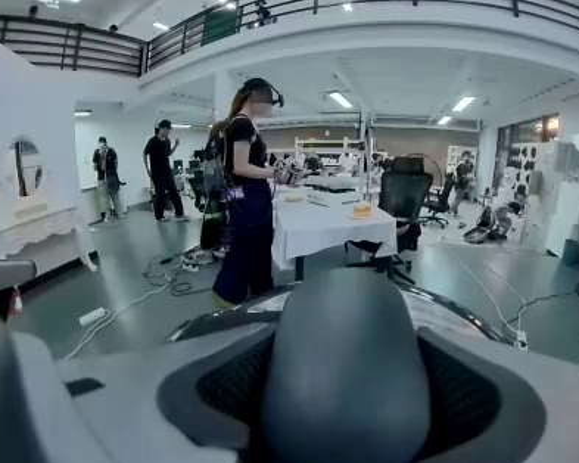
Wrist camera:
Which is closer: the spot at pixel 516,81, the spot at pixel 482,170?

the spot at pixel 516,81

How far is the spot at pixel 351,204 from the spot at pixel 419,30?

2.13m

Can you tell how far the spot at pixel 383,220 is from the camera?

1.14m

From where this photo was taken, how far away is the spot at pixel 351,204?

1.52m

